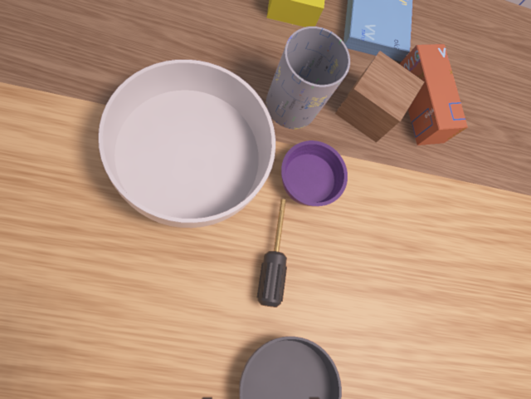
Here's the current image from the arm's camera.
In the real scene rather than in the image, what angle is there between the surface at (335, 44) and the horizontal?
89°
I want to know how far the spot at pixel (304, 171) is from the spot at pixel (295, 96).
7.1 cm
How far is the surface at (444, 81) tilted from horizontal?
0°
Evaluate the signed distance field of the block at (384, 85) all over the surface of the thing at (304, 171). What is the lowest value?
4.1 cm
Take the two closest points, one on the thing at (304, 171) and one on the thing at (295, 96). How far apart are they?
1.9 cm
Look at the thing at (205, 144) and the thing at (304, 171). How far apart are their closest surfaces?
1.1 cm
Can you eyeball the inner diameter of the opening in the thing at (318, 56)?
4.8 cm
